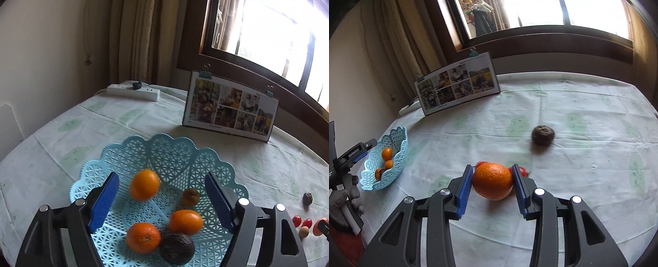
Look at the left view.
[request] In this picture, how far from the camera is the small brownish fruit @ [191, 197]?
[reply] about 17.3 centimeters
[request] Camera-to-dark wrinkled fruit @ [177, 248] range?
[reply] about 10.6 centimeters
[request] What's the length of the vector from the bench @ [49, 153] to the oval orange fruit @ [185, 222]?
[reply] about 28.2 centimeters
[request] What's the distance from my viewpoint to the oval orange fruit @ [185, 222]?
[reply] about 13.1 centimeters
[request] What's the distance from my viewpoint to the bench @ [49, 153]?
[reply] about 21.2 centimeters
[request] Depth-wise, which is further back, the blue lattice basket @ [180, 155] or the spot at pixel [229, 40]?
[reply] the spot at pixel [229, 40]
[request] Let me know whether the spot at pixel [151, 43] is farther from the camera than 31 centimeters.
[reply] yes
